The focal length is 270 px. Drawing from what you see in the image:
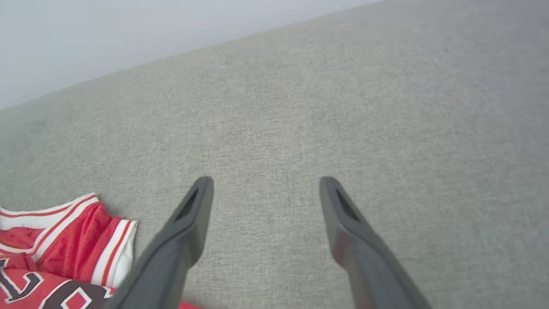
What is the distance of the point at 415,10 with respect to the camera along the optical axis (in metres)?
0.339

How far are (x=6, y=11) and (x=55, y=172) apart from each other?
1.428 ft

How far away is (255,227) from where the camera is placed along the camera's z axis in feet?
0.685

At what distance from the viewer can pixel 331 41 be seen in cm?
33.0

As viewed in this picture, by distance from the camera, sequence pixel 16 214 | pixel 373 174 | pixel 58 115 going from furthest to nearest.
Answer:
pixel 58 115, pixel 16 214, pixel 373 174

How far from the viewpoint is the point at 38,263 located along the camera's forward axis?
0.219 m

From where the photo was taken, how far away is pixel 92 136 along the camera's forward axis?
0.325 m

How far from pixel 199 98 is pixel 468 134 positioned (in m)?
0.268

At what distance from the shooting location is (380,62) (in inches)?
11.31

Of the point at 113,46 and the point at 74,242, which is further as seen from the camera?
the point at 113,46

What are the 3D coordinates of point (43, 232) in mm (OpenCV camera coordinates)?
(-215, 72, 231)

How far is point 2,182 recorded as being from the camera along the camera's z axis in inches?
12.63

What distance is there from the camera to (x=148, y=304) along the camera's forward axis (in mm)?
57

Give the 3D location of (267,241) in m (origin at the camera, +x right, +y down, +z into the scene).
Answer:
(-0.005, 0.066, 0.201)

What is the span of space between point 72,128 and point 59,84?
0.391 meters

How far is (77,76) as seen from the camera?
60.9 cm

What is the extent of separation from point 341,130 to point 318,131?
0.021 m

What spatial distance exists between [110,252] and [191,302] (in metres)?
0.082

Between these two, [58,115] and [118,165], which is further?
[58,115]

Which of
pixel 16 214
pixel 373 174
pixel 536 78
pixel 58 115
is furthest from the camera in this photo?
pixel 58 115

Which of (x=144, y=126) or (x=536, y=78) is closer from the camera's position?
(x=536, y=78)

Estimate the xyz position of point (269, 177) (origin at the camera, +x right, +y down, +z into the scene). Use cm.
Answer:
(-0.4, 2.0, 23.1)

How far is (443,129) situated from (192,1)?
0.478 meters
